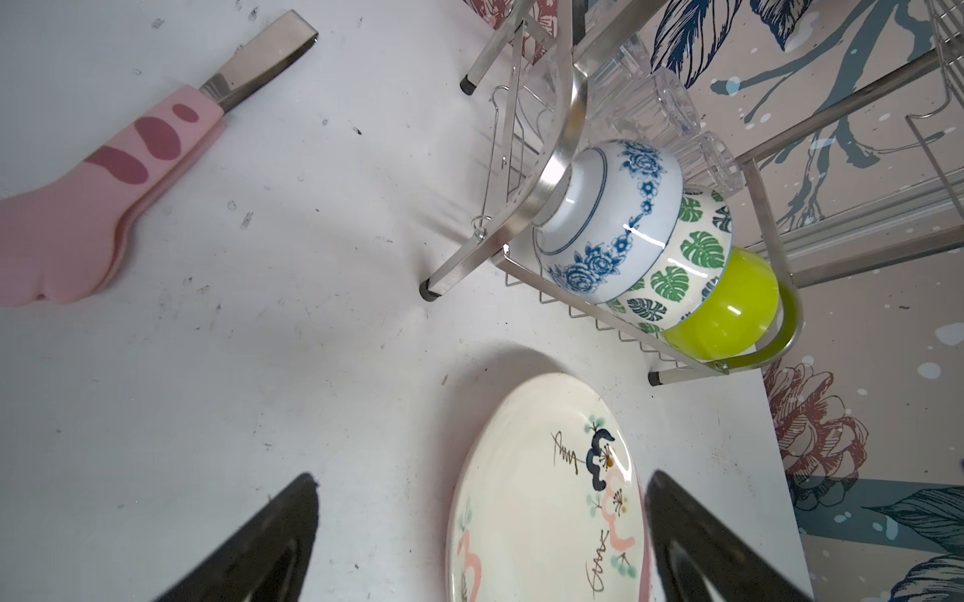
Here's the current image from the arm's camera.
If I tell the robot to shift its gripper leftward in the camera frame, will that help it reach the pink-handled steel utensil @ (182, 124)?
yes
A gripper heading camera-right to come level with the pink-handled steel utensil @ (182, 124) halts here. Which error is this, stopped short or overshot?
overshot
